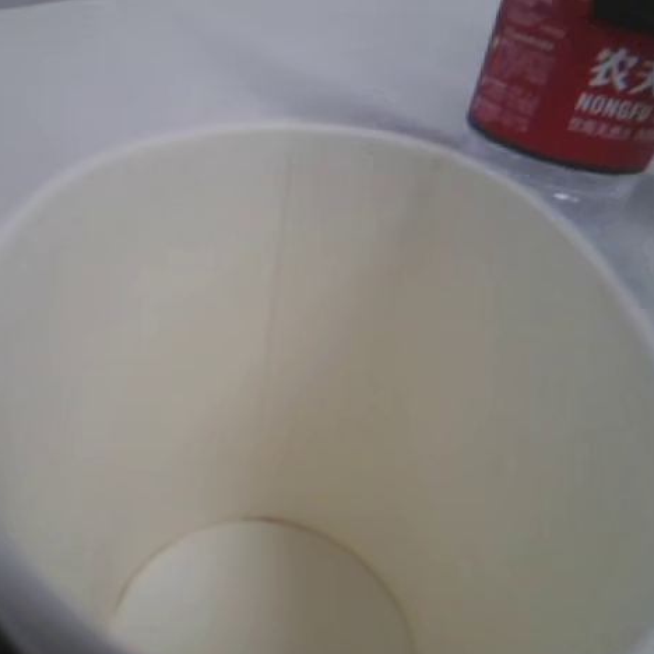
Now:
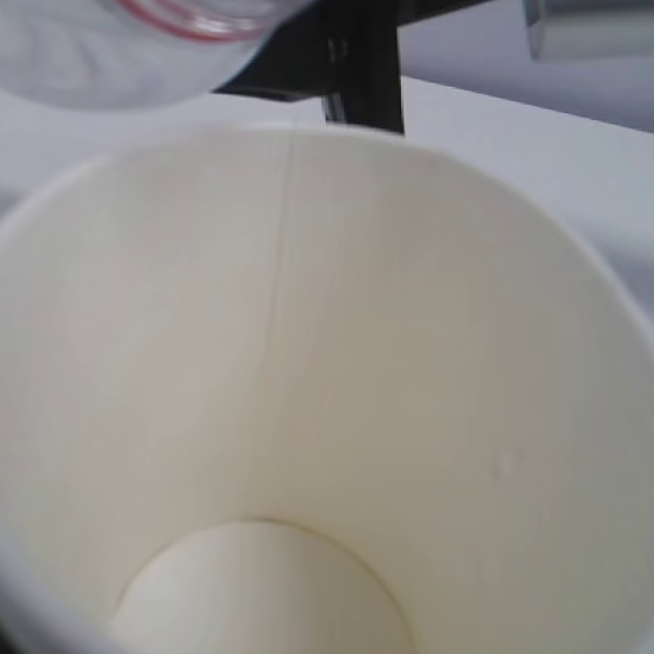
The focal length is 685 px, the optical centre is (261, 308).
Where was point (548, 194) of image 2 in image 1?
out of view
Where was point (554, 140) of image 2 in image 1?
out of view
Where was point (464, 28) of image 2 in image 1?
out of view
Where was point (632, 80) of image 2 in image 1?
out of view
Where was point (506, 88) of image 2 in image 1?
out of view
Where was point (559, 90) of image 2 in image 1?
out of view
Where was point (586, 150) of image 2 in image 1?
out of view
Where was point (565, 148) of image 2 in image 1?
out of view
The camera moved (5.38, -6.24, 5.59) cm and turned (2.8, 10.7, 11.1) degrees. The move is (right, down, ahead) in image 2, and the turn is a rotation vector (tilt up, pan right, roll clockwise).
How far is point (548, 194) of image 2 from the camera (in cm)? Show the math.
Match in image 1: out of view, so can't triangulate
Estimated depth ≈ 40.9 cm
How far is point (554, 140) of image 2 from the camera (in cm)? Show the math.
Match in image 1: out of view, so can't triangulate
Estimated depth ≈ 49.1 cm
